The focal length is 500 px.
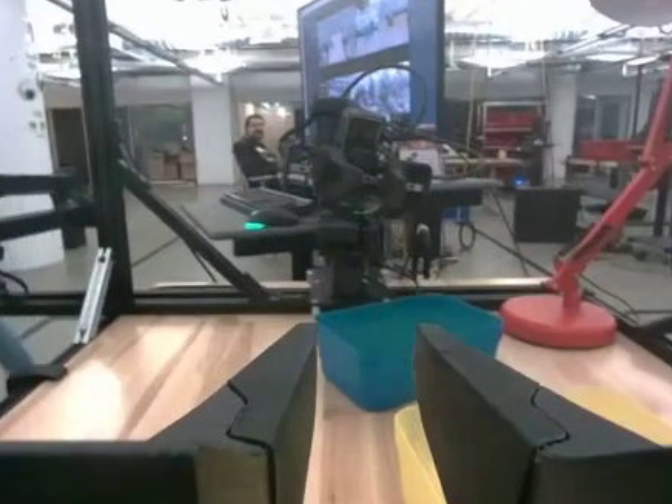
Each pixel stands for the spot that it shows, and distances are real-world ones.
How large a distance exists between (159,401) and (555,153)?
4.78 meters

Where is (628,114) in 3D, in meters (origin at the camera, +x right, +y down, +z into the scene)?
(2.572, -1.210, 4.484)

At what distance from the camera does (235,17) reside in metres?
4.27

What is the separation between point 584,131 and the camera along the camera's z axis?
14.982 ft

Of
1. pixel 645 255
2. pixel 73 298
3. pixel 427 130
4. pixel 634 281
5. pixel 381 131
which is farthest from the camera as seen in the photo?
pixel 645 255

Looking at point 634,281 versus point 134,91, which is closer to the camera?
point 634,281

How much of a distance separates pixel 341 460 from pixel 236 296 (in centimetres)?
42.1

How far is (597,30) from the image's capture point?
14.481 feet

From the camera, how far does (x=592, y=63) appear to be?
447.6 centimetres

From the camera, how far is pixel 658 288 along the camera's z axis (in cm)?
346.1

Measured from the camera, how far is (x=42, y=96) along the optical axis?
143.07 inches

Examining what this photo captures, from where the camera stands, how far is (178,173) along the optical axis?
446.1 centimetres

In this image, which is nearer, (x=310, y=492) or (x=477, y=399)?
(x=477, y=399)

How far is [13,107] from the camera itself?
349.7cm

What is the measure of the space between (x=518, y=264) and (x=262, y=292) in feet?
11.80

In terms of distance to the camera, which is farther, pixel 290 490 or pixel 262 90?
pixel 262 90

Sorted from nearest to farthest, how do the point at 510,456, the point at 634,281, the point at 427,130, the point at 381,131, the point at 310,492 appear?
the point at 510,456 < the point at 310,492 < the point at 381,131 < the point at 427,130 < the point at 634,281

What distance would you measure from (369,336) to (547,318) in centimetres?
24.3

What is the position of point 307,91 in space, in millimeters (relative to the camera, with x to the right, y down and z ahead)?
(-90, -496, 1554)

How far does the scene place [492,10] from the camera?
4429 mm

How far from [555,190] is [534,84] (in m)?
0.97

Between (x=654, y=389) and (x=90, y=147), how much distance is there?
0.76 meters

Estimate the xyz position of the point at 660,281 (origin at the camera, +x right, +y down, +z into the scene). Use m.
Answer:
(2.306, 0.209, 3.617)
